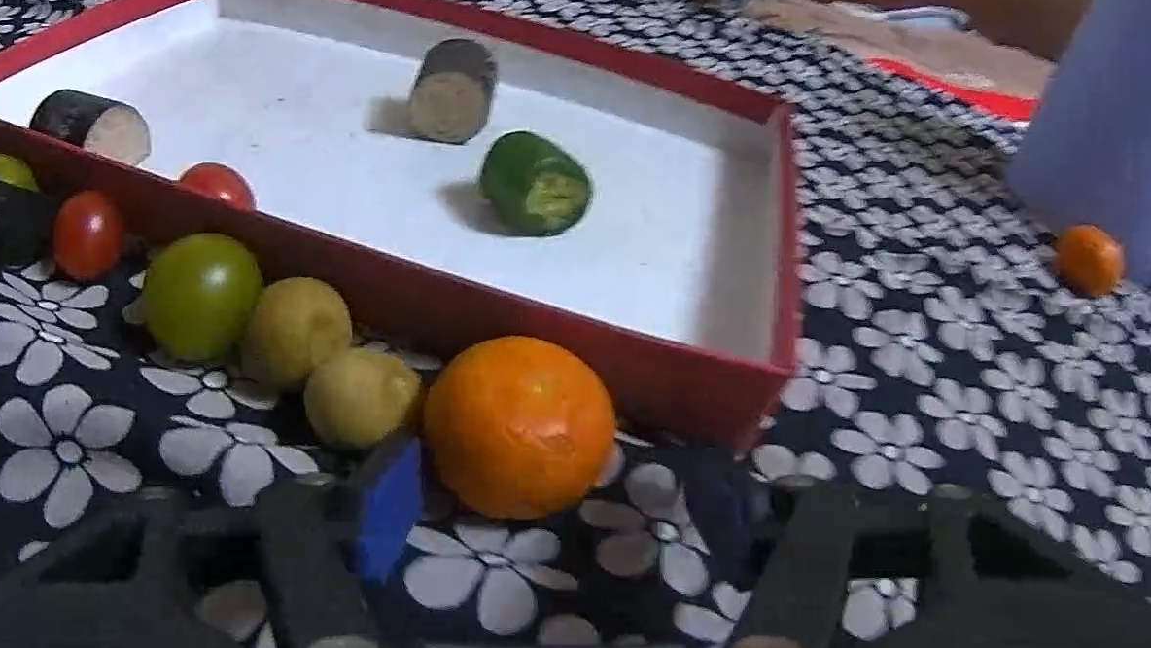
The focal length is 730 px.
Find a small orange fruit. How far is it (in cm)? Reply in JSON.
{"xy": [520, 420], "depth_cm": 14.5}
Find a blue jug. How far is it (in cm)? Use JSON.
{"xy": [1125, 144], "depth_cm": 34.9}
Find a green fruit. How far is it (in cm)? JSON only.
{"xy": [201, 280], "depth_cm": 16.9}
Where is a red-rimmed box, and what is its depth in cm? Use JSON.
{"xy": [277, 74], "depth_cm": 32.1}
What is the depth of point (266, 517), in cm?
8.1
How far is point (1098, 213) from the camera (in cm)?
36.7
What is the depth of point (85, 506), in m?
0.129
